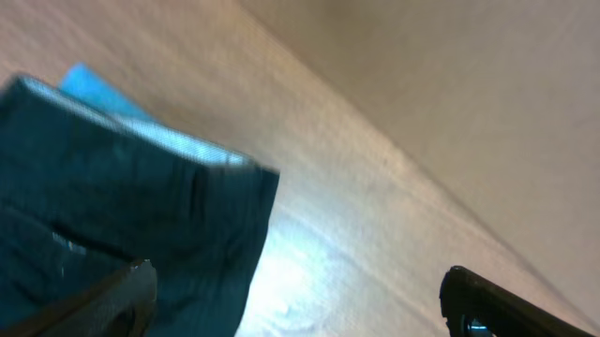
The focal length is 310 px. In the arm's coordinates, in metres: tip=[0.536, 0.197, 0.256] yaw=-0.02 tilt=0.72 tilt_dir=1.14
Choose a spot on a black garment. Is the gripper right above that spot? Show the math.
Black garment: pixel (109, 201)
Where the gripper would land: (230, 245)
Offset right in the picture ≈ -0.098 m
Offset up in the picture ≈ 0.035 m
Picture right, in the arm's axes = (cos(yaw), sin(yaw)) = (cos(-0.02), sin(-0.02)) = (1.000, -0.020)
Picture up, in the arm's axes = (-sin(yaw), cos(yaw)) = (0.020, 1.000)
Move = offset right × picture right + offset up × picture up = -0.098 × (1.000, -0.020) + 0.035 × (0.020, 1.000) = (-0.097, 0.037) m
Goal = tip + move = (0.536, 0.197) + (-0.097, 0.037) = (0.439, 0.234) m
Length of the move = √((-0.097)² + 0.037²) = 0.104 m
Lined up (within 0.02 m)? 0.104 ≥ 0.02, so no
